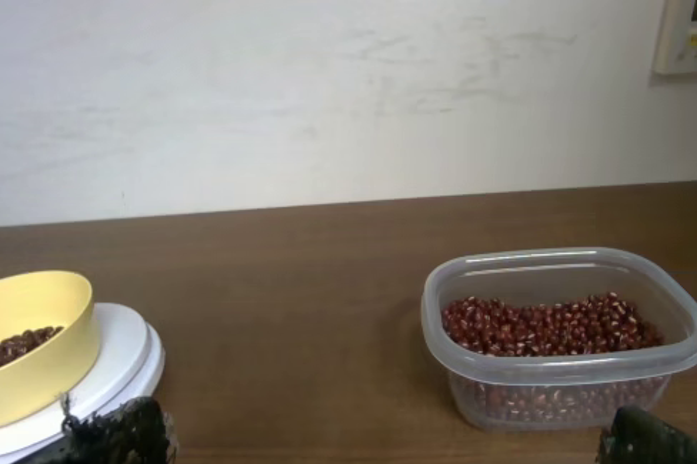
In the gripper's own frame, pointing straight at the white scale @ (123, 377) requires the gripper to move down.
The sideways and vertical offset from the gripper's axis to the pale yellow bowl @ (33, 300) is 10.4 inches to the left and 3.9 inches down.
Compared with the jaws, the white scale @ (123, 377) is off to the left.
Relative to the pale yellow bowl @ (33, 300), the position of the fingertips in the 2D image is lower.
